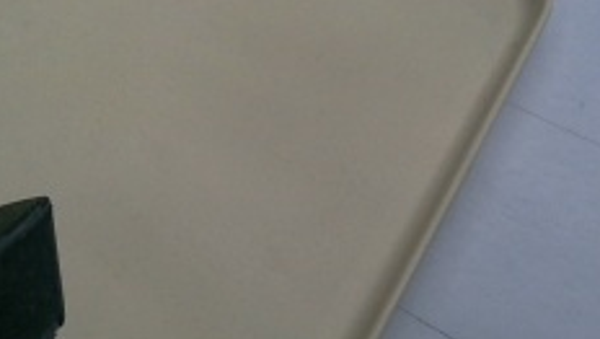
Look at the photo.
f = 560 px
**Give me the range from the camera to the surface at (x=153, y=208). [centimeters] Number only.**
20.3

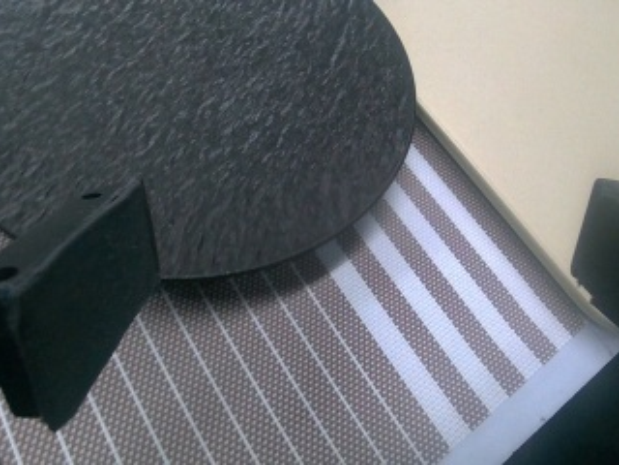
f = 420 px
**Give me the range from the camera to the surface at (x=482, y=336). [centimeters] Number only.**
18.2

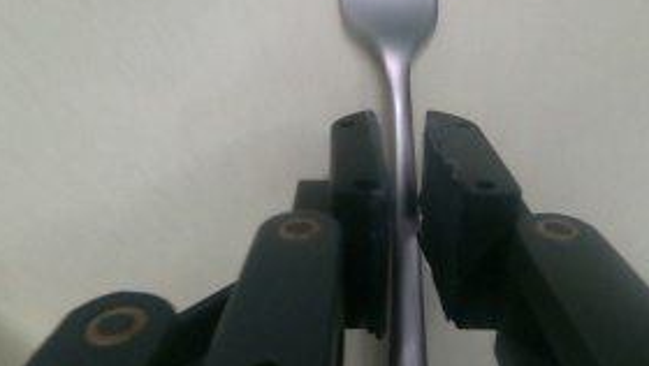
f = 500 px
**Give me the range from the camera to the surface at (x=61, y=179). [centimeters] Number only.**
10.8

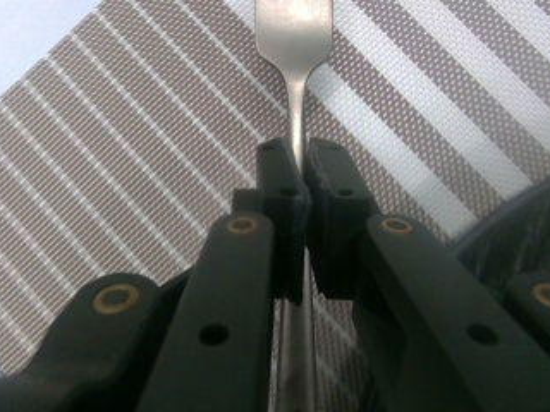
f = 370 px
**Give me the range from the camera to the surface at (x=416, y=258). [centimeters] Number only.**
6.9

